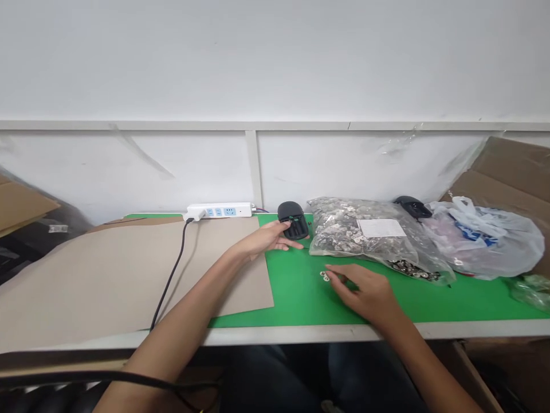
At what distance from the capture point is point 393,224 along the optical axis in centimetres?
41.1

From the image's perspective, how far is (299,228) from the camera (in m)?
0.394

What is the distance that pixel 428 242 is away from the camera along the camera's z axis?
1.348 ft

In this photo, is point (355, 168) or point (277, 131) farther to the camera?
point (355, 168)

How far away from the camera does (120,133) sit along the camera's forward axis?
43.1 cm

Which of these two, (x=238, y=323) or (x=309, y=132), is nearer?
(x=238, y=323)

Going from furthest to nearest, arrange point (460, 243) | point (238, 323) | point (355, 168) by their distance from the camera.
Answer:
point (355, 168) → point (460, 243) → point (238, 323)

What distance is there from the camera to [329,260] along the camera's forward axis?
0.408m

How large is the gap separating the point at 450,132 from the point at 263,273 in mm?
621

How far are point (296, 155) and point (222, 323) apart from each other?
49.2 centimetres

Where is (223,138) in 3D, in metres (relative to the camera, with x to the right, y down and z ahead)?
(-0.119, -0.211, 0.426)

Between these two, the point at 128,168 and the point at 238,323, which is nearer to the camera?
the point at 238,323

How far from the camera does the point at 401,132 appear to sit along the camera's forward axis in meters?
0.411

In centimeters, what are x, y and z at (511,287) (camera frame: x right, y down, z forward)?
(50.0, 22.7, 35.6)

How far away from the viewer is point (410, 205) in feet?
1.686

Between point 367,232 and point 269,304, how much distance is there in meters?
0.284

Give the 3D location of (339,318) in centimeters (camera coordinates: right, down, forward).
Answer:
(11.4, 26.1, 31.1)

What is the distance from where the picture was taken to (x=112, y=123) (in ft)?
1.340

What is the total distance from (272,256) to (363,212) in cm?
27.6

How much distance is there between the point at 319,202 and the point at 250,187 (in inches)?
8.44

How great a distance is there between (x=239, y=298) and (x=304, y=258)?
17.1 cm

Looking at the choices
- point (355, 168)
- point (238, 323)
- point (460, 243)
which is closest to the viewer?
point (238, 323)

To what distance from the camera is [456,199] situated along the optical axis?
1.522 feet
